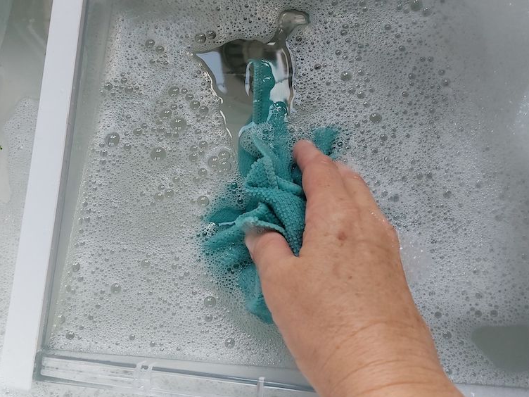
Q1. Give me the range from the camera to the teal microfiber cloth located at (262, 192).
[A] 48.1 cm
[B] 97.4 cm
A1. A

